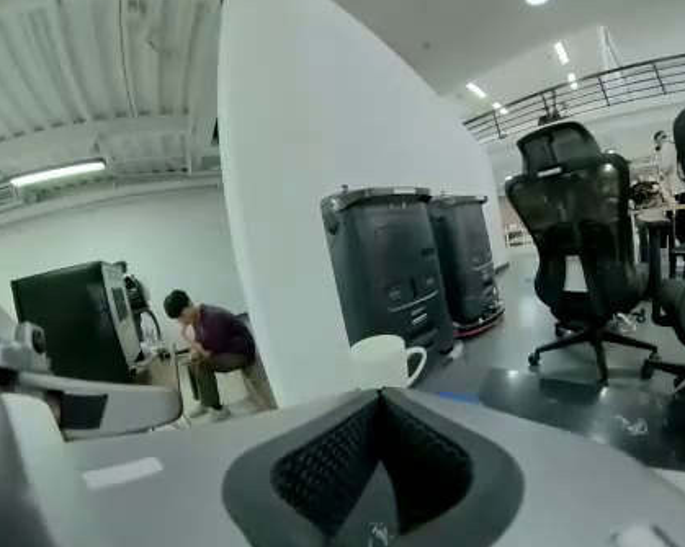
the point at (579, 97) → the mug at pixel (385, 363) length	20.2 ft
nearer the camera, the mug at pixel (385, 363) or the point at (579, 97)	the mug at pixel (385, 363)
camera range to the point at (429, 71)	15.0 ft
the point at (278, 84)/the point at (249, 404) farther from lens	the point at (249, 404)
the point at (386, 177)/the point at (301, 348) farther from lens	the point at (386, 177)
distance from camera to the point at (203, 270)	11.8 ft
